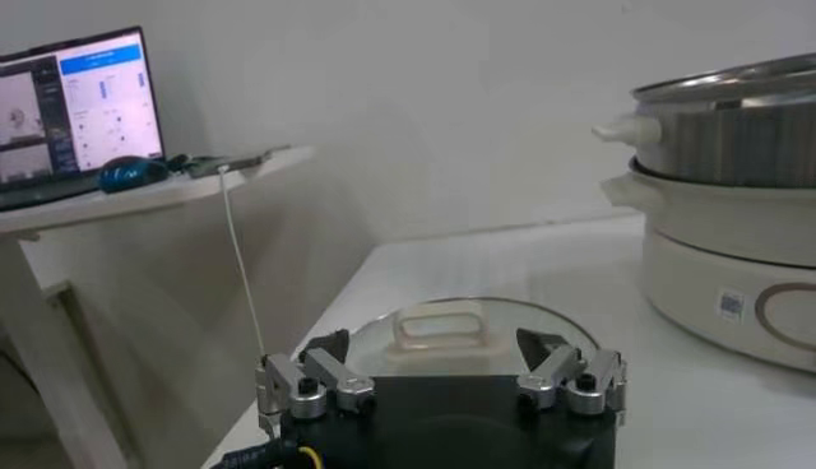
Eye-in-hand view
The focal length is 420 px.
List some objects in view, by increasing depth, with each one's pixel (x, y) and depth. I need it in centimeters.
1. stainless steel steamer pot: [749, 125]; 28.5 cm
2. white desk: [694, 403]; 31.1 cm
3. white electric cooker: [766, 311]; 31.1 cm
4. glass pot lid: [471, 335]; 39.2 cm
5. blue computer mouse: [121, 173]; 48.2 cm
6. white desk: [29, 323]; 71.7 cm
7. laptop: [68, 110]; 75.1 cm

